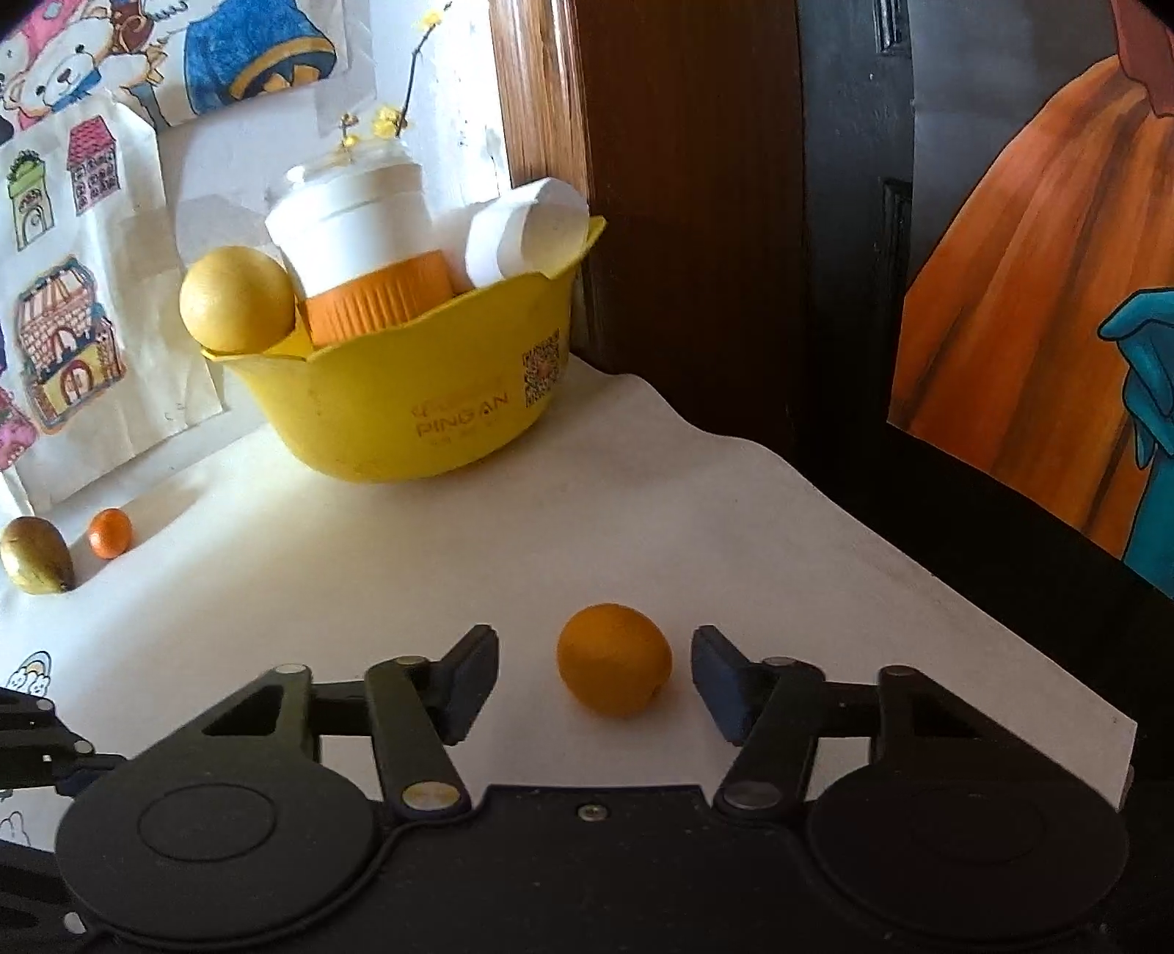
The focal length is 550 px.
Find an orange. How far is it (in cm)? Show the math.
Pixel: (613, 654)
Edges: (567, 622), (655, 692)
Apparent size = sqrt((655 - 567)**2 + (692 - 622)**2) = 112 px
Real size ~ 3.3 cm
Depth = focal length * real size / apparent size = 550 * 3.3 / 112 = 16.2 cm
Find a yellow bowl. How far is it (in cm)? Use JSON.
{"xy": [425, 395], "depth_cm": 21.1}
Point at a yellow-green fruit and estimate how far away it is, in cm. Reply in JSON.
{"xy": [234, 296], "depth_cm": 19.4}
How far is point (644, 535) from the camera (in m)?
0.22
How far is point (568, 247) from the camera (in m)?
0.24
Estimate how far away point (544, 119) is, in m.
0.25
